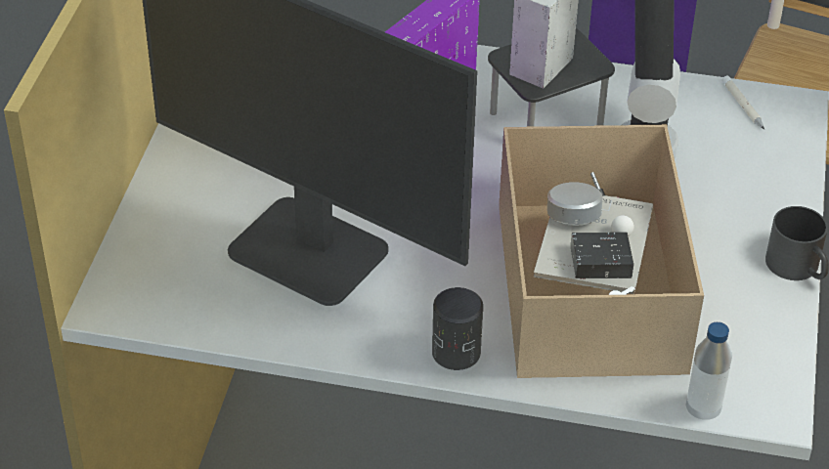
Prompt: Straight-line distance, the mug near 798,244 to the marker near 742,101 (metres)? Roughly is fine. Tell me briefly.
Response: That's roughly 0.4m.

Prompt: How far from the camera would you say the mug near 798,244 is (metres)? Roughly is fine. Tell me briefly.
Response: Roughly 2.7m.

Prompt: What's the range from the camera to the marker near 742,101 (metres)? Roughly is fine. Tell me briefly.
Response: I'd say 3.1m.

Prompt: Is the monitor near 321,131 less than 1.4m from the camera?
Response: No

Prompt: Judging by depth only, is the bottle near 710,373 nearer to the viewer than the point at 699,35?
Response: Yes

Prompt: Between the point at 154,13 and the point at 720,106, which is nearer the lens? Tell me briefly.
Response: The nearer one is the point at 154,13.

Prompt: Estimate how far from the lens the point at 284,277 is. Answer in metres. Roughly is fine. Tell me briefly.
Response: About 2.8m.

